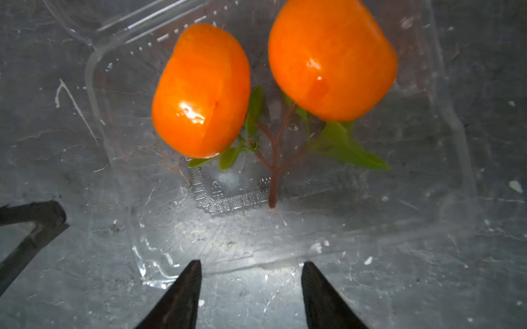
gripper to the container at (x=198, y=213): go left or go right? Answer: To center on the container at (x=198, y=213), the arm must translate left.
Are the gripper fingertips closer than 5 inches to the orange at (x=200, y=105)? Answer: Yes
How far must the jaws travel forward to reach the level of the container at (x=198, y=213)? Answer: Ignoring sideways offset, the container at (x=198, y=213) is ahead of the fingertips along the tool axis by 6.1 centimetres.
